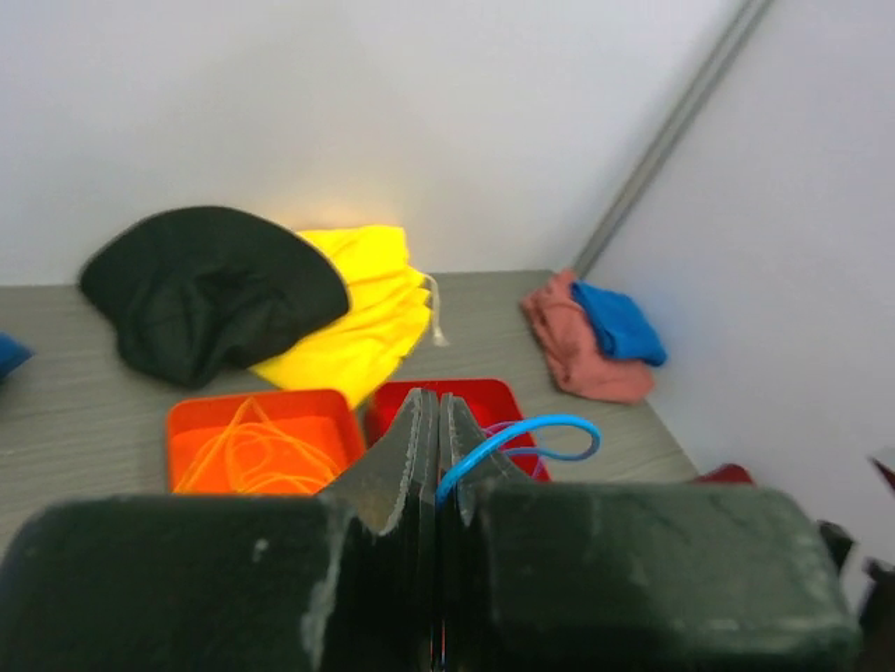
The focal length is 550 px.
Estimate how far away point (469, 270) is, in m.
0.942
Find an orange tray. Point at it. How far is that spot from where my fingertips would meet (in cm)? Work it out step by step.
Where the fingertips would meet: at (436, 406), depth ≈ 14.9 cm
Orange tray: at (259, 458), depth ≈ 58.3 cm
Ahead = object depth - fingertip depth = 58.3 - 14.9 = 43.4 cm
Right of the fingertips ≈ -19.8 cm
Down from the fingertips ≈ 10.9 cm
Straight-line distance = √(ahead² + right² + down²) = √(43.4² + (-19.8)² + 10.9²) = 48.9 cm
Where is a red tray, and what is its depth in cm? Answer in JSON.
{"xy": [490, 398], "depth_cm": 72.9}
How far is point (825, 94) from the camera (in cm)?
67.0
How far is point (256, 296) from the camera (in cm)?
63.4
